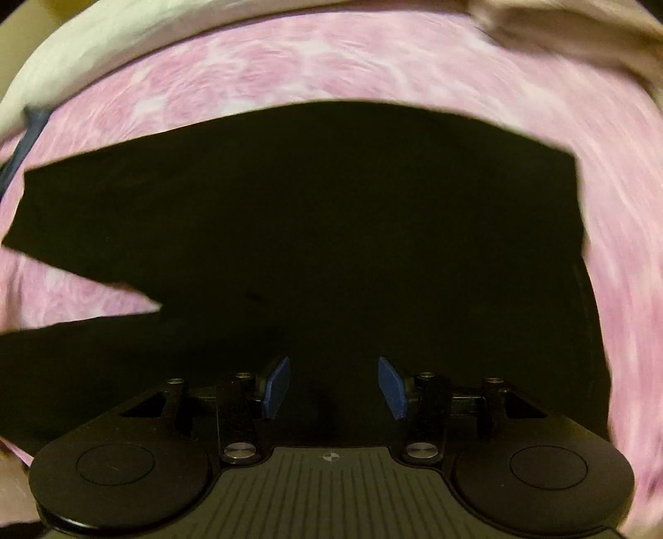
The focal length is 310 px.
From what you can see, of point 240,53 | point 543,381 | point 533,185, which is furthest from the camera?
point 240,53

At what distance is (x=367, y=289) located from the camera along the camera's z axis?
22.3cm

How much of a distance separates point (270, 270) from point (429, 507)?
0.699 feet

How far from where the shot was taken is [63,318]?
0.862 ft

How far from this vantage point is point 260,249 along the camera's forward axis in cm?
24.5

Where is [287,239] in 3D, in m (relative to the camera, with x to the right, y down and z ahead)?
(-0.027, -0.037, 0.244)

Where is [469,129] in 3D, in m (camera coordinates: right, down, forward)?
(0.148, -0.156, 0.250)

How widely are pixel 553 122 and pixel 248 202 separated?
1.234 feet

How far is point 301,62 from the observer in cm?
32.2

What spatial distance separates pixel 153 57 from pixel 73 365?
21.55 inches

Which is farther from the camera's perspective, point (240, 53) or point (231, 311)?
point (240, 53)

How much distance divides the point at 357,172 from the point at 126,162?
295mm

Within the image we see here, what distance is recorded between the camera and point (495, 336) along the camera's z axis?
199 millimetres

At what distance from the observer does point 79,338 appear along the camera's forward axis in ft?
0.809

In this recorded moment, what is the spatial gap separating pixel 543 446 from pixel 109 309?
336 mm

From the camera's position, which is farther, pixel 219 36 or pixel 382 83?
pixel 219 36

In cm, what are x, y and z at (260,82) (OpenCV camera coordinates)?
(-7.7, -25.9, 32.0)

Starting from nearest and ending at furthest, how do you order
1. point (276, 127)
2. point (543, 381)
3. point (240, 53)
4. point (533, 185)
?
point (543, 381) → point (533, 185) → point (276, 127) → point (240, 53)

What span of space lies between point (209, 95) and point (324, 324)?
336 millimetres

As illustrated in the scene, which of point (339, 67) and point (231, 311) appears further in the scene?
point (339, 67)

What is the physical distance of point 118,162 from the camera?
31.4cm

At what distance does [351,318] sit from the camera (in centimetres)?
21.9

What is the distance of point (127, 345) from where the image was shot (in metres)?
0.238
